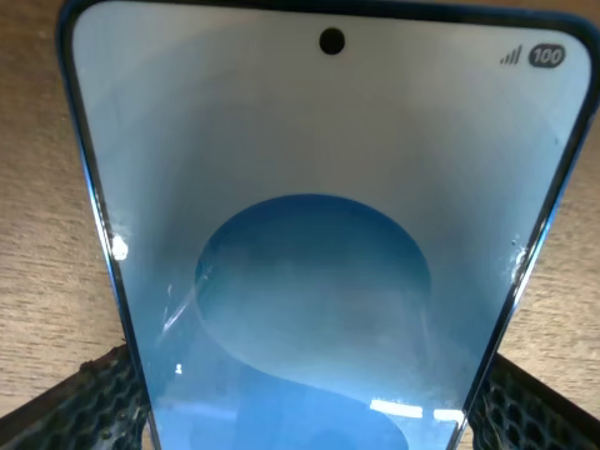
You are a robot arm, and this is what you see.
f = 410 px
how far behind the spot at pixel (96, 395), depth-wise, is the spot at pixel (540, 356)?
~3.2 inches
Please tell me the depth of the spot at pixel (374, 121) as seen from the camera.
~2.4 inches
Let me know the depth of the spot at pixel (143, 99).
~2.5 inches
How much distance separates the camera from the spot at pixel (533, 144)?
~2.4 inches
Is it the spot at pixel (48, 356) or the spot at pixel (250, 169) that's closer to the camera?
the spot at pixel (250, 169)
